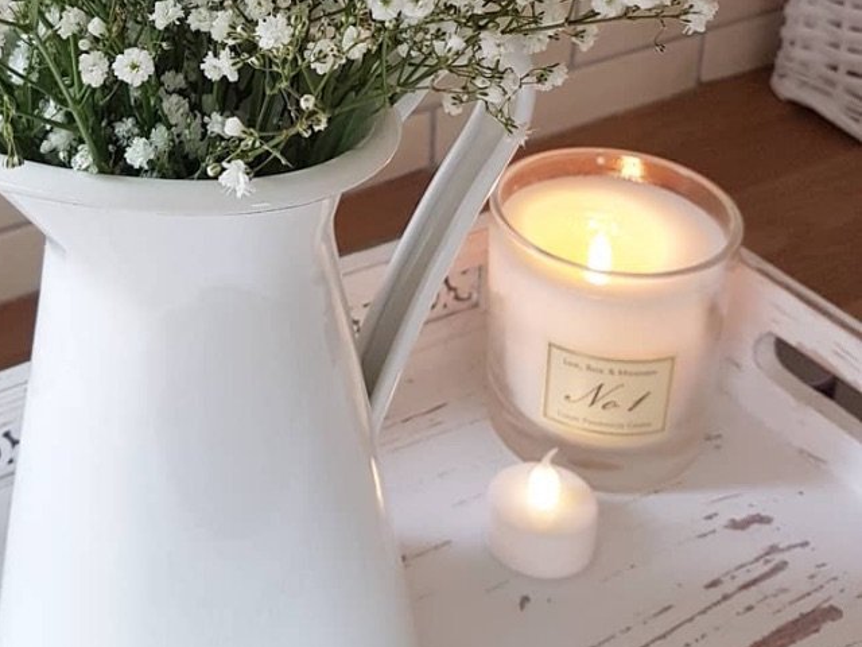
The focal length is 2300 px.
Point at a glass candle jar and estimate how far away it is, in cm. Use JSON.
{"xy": [606, 310], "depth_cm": 76.6}
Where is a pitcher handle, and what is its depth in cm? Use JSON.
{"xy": [434, 244], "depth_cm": 67.6}
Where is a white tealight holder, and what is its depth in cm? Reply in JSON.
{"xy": [542, 520], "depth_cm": 75.5}
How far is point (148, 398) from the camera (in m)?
0.626
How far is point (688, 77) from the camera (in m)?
1.095
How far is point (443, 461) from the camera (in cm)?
81.1
